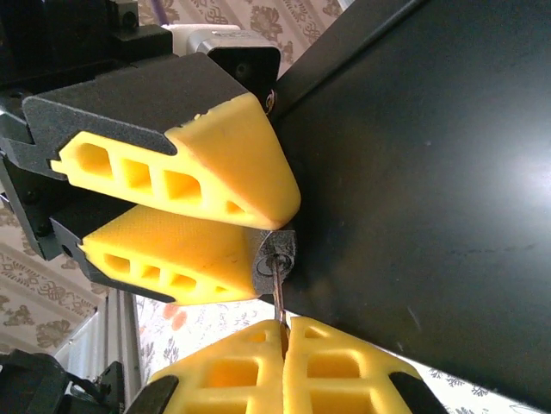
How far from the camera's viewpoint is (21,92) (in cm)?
8.8

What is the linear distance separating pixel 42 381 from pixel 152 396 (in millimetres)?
384

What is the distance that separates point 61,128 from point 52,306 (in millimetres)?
698

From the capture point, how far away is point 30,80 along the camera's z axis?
92mm

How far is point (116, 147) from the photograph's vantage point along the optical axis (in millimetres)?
81

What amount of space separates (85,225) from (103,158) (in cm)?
3.6

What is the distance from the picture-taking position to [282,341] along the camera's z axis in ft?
0.25

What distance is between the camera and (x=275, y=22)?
0.64 meters

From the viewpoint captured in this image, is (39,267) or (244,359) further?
(39,267)

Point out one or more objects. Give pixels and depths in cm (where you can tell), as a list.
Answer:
- key [279,293]: 9.8 cm
- dark box [430,216]
- padlock [277,253]: 9.7 cm

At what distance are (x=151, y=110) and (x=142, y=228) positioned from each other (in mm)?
50

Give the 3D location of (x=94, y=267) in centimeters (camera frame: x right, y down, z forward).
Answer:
(-6.5, 2.2, 11.8)

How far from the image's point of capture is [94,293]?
65.5cm

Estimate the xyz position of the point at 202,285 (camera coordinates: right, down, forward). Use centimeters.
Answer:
(-2.5, 2.7, 11.3)

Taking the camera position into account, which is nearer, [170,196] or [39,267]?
[170,196]

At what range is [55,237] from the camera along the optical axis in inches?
4.89

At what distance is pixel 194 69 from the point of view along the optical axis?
0.10m
